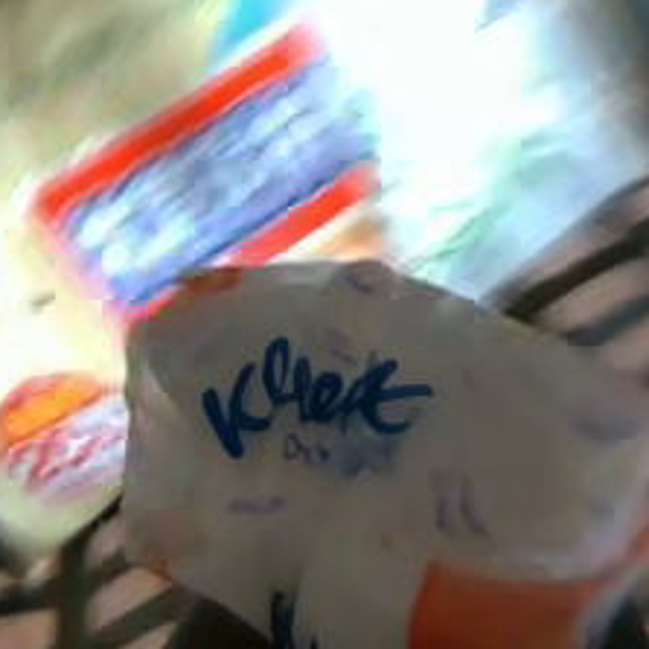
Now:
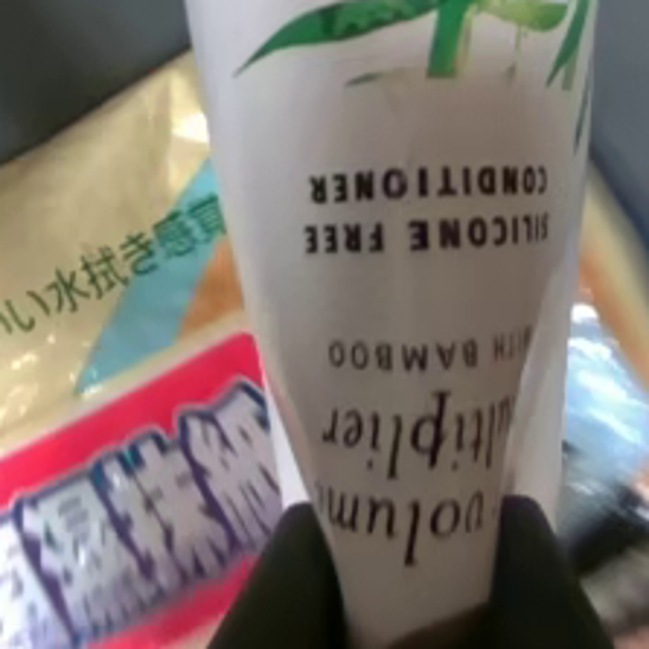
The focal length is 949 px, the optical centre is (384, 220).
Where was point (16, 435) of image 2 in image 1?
[176, 89]
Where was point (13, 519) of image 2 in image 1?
[179, 151]
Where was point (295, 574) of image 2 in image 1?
on the gripper
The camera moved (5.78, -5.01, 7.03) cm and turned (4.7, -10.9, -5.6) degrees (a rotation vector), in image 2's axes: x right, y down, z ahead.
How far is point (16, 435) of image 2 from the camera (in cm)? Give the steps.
In image 1: (176, 89)
Lens distortion: small
Without the rotation = (176, 89) rotated by (-4.7, 10.9, 5.6) degrees = (370, 159)
Shift in x = 370 - 16 = 354 px
Pixels from centre = 370 - 384 = -14 px
Depth = (focal length * move right - pixels from centre * move ahead) / shift = (949 * 5.78 - (-14) * 7.03) / 354 = (5485.22 - (-98.42)) / 354 = 5583.64 / 354 = 15.8 cm
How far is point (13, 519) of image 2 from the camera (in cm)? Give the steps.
In image 1: (179, 151)
Lens distortion: small
Without the rotation = (179, 151) rotated by (-4.7, 10.9, 5.6) degrees = (367, 219)
Shift in x = 367 - 13 = 354 px
Pixels from centre = 367 - 384 = -17 px
Depth = (focal length * move right - pixels from centre * move ahead) / shift = (949 * 5.78 - (-17) * 7.03) / 354 = (5485.22 - (-119.51)) / 354 = 5604.73 / 354 = 15.8 cm
